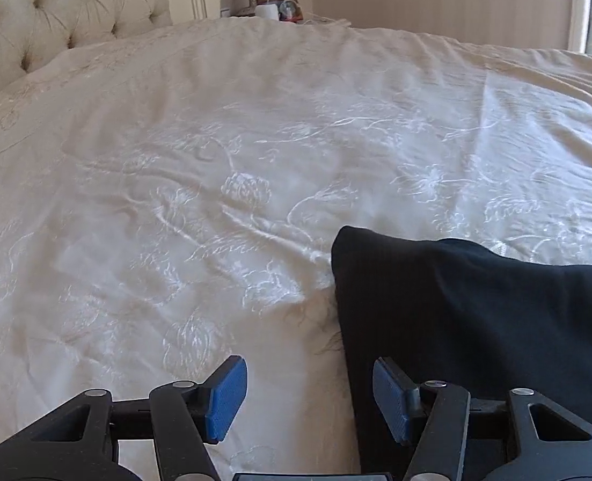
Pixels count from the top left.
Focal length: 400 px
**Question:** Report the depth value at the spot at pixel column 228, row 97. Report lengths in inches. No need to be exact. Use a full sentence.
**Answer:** Measured from the camera, the spot at pixel column 228, row 97 is 25in away.

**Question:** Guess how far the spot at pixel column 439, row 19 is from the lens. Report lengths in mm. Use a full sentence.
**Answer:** The camera sees the spot at pixel column 439, row 19 at a depth of 1662mm.

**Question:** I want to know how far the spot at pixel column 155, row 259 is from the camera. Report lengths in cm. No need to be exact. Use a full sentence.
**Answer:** From the lens, the spot at pixel column 155, row 259 is about 32cm away.

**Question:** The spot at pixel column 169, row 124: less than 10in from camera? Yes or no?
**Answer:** no

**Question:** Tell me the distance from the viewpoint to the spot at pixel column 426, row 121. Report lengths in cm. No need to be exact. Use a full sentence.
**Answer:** The spot at pixel column 426, row 121 appears at a camera distance of 51cm.

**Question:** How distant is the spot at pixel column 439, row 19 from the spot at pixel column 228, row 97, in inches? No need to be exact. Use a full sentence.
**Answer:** The Euclidean distance from the spot at pixel column 228, row 97 to the spot at pixel column 439, row 19 measures 62in.

